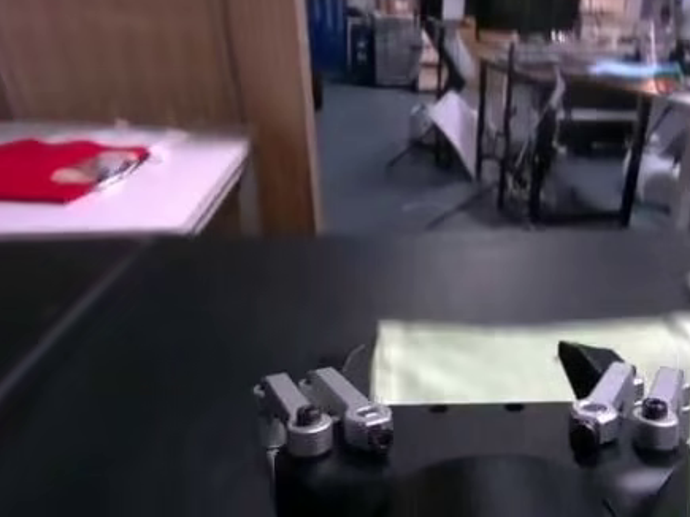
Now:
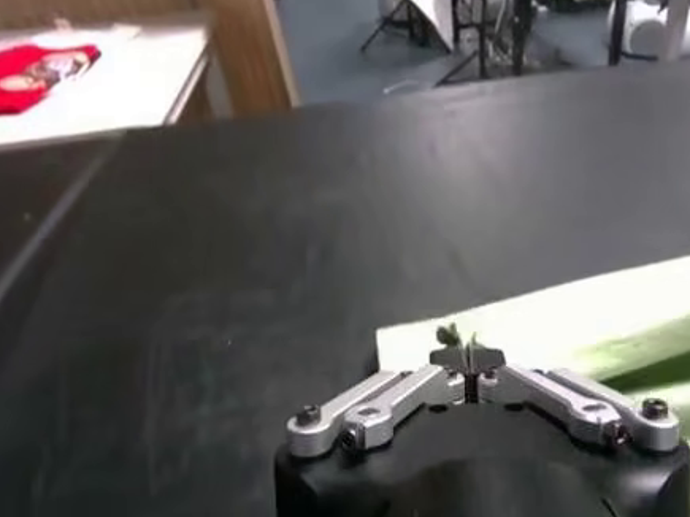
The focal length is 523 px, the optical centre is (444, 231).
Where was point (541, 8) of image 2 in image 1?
[561, 149]
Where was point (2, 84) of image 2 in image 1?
[55, 176]
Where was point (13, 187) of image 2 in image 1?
[41, 278]
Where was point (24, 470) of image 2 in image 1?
out of view
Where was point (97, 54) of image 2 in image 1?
[146, 156]
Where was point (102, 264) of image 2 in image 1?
[108, 371]
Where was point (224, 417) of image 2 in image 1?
out of view
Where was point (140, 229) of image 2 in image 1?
[152, 339]
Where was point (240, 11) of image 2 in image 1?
[283, 131]
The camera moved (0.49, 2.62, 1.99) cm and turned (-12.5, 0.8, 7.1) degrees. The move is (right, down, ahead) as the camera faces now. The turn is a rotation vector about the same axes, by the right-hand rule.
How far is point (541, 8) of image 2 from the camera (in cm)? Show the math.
In image 1: (561, 149)
Lens distortion: small
Without the rotation = (561, 149) rotated by (12.5, -0.8, -7.1) degrees = (542, 12)
Disparity in y = 12 - 8 = 4 px, too small to triangulate
Depth by eye ≈ 375.8 cm
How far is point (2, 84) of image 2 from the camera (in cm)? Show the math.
In image 1: (55, 176)
Lens distortion: small
Without the rotation = (55, 176) rotated by (12.5, -0.8, -7.1) degrees = (17, 108)
Disparity in y = 108 - 84 = 24 px
Pixels from centre = 108 - 231 = -123 px
Depth = (focal length * move down - pixels from centre * move ahead) / disparity = (523 * 2.62 - (-123) * 1.99) / 24 = (1370.26 - (-244.77)) / 24 = 1615.03 / 24 = 67.3 cm
